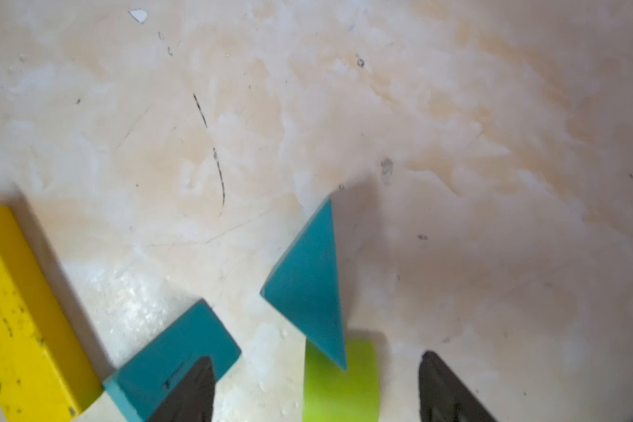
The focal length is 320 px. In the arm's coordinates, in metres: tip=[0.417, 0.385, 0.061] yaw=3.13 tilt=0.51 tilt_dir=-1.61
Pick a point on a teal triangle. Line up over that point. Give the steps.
Teal triangle: pixel (300, 290)
Going straight down, the gripper lands at: (312, 354)
Offset right in the image ≈ -0.004 m
Offset up in the image ≈ 0.021 m
Image right, in the arm's axes = (cos(yaw), sin(yaw)) = (cos(3.13), sin(3.13)) = (-1.000, 0.012)
Image up, in the arm's axes = (-sin(yaw), cos(yaw)) = (-0.012, -1.000)
Move = offset right × image right + offset up × image up = -0.004 × (-1.000, 0.012) + 0.021 × (-0.012, -1.000) = (0.004, -0.021) m
Goal = tip + move = (0.417, 0.385) + (0.004, -0.021) = (0.421, 0.364) m
Distance to move = √(0.004² + (-0.021)²) = 0.021 m
Lined up before moving (within 0.02 m)? 0.021 ≥ 0.02, so no
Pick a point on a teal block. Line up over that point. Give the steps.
Teal block: pixel (141, 383)
Going straight down, the gripper lands at: (312, 354)
Offset right in the image ≈ -0.063 m
Offset up in the image ≈ -0.013 m
Image right, in the arm's axes = (cos(yaw), sin(yaw)) = (cos(3.13), sin(3.13)) = (-1.000, 0.012)
Image up, in the arm's axes = (-sin(yaw), cos(yaw)) = (-0.012, -1.000)
Move = offset right × image right + offset up × image up = -0.063 × (-1.000, 0.012) + (-0.013) × (-0.012, -1.000) = (0.063, 0.012) m
Goal = tip + move = (0.417, 0.385) + (0.063, 0.012) = (0.480, 0.397) m
Distance to move = √(0.063² + 0.012²) = 0.064 m
Lined up before moving (within 0.02 m)? 0.064 ≥ 0.02, so no
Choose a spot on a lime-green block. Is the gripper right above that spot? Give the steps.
Lime-green block: pixel (339, 393)
Going straight down, the gripper lands at: (312, 354)
Offset right in the image ≈ 0.010 m
Offset up in the image ≈ -0.019 m
Image right, in the arm's axes = (cos(yaw), sin(yaw)) = (cos(3.13), sin(3.13)) = (-1.000, 0.012)
Image up, in the arm's axes = (-sin(yaw), cos(yaw)) = (-0.012, -1.000)
Move = offset right × image right + offset up × image up = 0.010 × (-1.000, 0.012) + (-0.019) × (-0.012, -1.000) = (-0.010, 0.019) m
Goal = tip + move = (0.417, 0.385) + (-0.010, 0.019) = (0.407, 0.404) m
Distance to move = √((-0.010)² + 0.019²) = 0.021 m
Lined up (within 0.02 m)? 0.021 ≥ 0.02, so no
